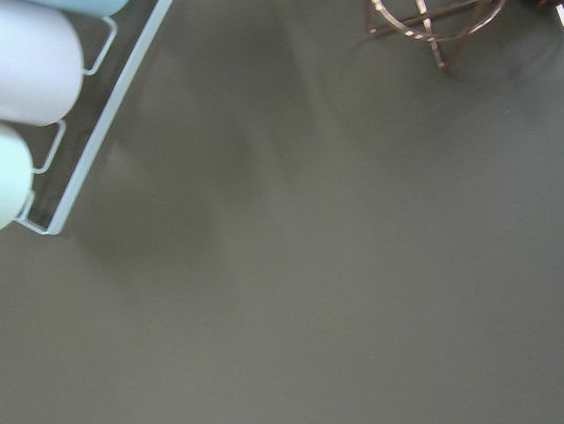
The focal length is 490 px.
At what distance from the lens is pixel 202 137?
39.7 centimetres

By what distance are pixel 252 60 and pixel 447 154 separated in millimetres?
168

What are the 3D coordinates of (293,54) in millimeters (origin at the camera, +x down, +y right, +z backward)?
(-123, 9, -386)

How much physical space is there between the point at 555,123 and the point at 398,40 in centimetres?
12.7

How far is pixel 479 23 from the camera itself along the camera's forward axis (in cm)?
35.7

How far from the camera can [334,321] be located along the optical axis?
369 mm

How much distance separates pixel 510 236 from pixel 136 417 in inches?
12.82

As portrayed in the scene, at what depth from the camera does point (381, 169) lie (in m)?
0.37

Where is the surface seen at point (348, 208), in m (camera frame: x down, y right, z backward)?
(-0.002, 0.051, -0.371)

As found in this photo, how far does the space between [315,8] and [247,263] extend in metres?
0.21

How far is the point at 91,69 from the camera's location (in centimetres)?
40.9

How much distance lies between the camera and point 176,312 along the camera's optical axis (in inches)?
15.54

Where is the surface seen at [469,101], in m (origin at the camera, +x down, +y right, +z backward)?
(-0.081, 0.137, -0.357)

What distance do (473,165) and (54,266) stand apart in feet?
1.15

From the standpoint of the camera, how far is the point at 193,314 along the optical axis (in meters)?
0.39

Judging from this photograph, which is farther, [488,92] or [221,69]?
[221,69]

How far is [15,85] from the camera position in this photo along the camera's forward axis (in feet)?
0.88

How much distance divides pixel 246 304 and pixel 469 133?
0.694 feet

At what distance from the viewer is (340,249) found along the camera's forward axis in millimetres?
370

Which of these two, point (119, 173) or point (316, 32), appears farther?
point (119, 173)

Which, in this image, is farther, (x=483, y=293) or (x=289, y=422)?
(x=289, y=422)
